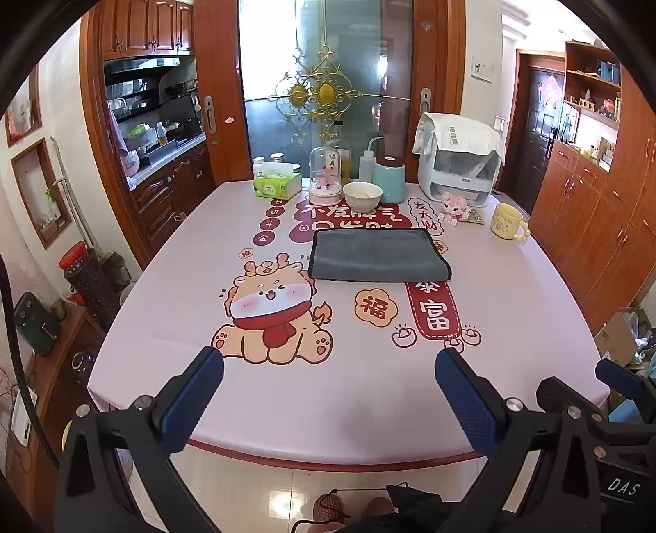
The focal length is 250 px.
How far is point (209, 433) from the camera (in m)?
0.28
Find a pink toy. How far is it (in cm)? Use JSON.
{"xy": [456, 210], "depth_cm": 64.2}
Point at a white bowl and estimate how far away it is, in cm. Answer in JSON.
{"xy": [363, 197], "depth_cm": 68.7}
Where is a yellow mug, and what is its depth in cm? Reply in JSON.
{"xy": [506, 219], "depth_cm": 57.8}
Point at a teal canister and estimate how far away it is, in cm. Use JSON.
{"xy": [388, 176], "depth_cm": 68.1}
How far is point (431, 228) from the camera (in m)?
0.65
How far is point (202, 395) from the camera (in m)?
0.08
